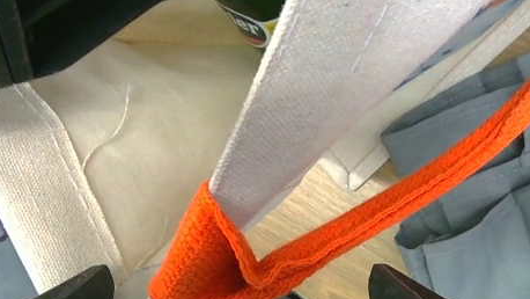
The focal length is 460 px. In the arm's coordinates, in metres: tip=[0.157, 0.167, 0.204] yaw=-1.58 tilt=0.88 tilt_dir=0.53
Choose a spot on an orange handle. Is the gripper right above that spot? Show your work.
Orange handle: pixel (219, 264)
Where the gripper would land: (238, 274)
Error right in the image ≈ 0.016 m (measured parallel to the ground, though from here the point appears left of the landing spot)
Error up in the image ≈ 0.013 m
Image right, in the arm's axes = (cos(yaw), sin(yaw)) = (cos(-1.58), sin(-1.58)) = (-0.009, -1.000)
Image up, in the arm's axes = (-sin(yaw), cos(yaw)) = (1.000, -0.009)
Move = error right · image right + error up · image up = 0.016 · (-0.009, -1.000) + 0.013 · (1.000, -0.009) = (0.013, -0.016) m
New position = tip + move = (0.157, 0.167) + (0.013, -0.016) = (0.170, 0.151) m
Distance to move = √(0.013² + (-0.016)²) = 0.021 m
Lined up (within 0.02 m)? 0.021 ≥ 0.02, so no
